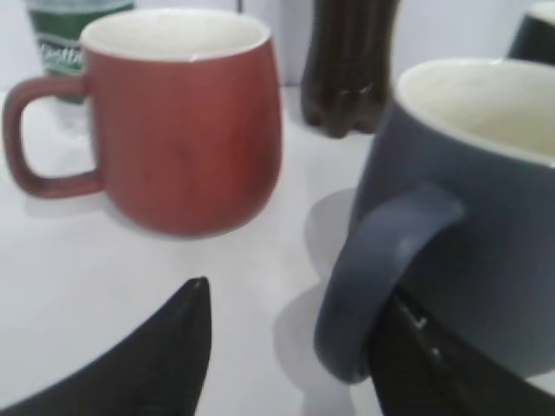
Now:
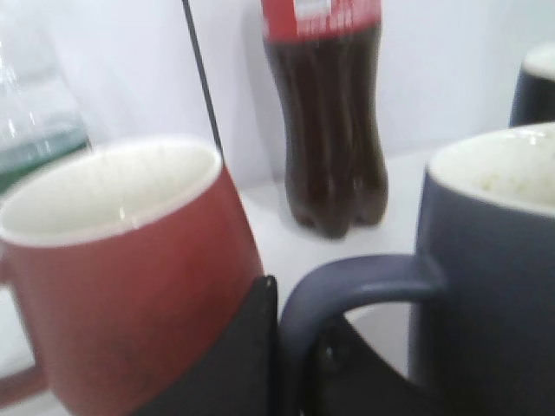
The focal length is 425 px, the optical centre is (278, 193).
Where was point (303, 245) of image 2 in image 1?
[307, 138]
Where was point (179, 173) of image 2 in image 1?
[223, 41]
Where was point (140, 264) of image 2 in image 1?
[203, 89]
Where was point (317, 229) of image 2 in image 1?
[321, 127]
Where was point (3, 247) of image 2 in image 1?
[91, 58]
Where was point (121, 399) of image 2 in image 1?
[166, 196]
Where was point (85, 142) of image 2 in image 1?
[132, 4]
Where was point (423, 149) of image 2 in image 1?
hidden
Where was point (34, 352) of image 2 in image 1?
[95, 154]
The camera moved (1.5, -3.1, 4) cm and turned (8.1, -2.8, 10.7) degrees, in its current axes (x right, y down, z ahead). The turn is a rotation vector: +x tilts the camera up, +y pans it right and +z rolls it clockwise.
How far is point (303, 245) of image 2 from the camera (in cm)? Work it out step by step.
Match in image 1: (307, 138)
Lens distortion: small
Corrected for the turn = (307, 138) rotated by (-8.1, 2.8, -10.7) degrees = (322, 192)
Parallax in y = 192 - 245 = -53 px
Pixels from centre = 192 - 193 = -1 px
Depth = (focal length * move down - pixels from centre * move ahead) / parallax = (425 * (-3.1) - (-1) * 4) / (-53) = (-1317.5 - (-4)) / (-53) = -1313.5 / (-53) = 24.8 cm
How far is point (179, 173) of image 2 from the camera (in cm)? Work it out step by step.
Match in image 1: (223, 41)
Lens distortion: small
Corrected for the turn = (223, 41) rotated by (-8.1, 2.8, -10.7) degrees = (225, 117)
Parallax in y = 117 - 173 = -56 px
Pixels from centre = 117 - 193 = -76 px
Depth = (focal length * move down - pixels from centre * move ahead) / parallax = (425 * (-3.1) - (-76) * 4) / (-56) = (-1317.5 - (-304)) / (-56) = -1013.5 / (-56) = 18.1 cm
